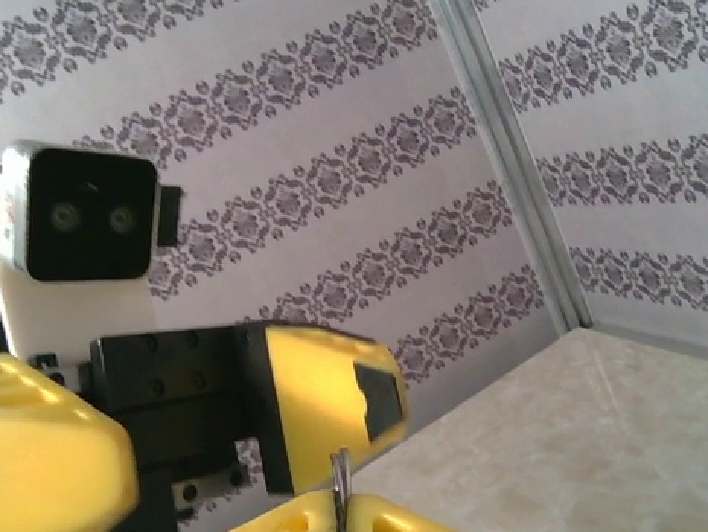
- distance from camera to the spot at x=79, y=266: 18.9 centimeters
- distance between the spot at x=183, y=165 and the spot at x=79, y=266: 54.2 centimeters
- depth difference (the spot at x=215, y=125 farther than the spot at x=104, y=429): 60.7 centimeters
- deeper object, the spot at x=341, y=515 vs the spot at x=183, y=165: the spot at x=183, y=165
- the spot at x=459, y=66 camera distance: 80.5 centimeters
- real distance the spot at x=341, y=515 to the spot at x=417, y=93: 76.3 centimeters
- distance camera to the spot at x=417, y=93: 79.4 centimeters
